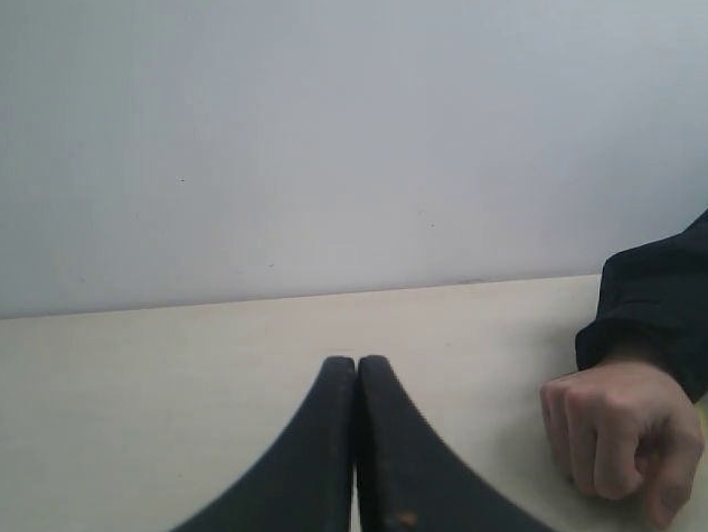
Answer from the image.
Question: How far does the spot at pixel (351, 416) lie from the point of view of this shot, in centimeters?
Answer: 9.6cm

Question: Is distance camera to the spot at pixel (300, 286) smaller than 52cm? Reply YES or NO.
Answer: NO

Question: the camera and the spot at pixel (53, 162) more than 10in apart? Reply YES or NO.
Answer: YES

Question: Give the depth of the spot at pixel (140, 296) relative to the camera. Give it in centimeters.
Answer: 73.9cm

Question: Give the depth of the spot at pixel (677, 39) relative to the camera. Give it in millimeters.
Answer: 617mm

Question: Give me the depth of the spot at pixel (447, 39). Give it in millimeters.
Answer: 609mm

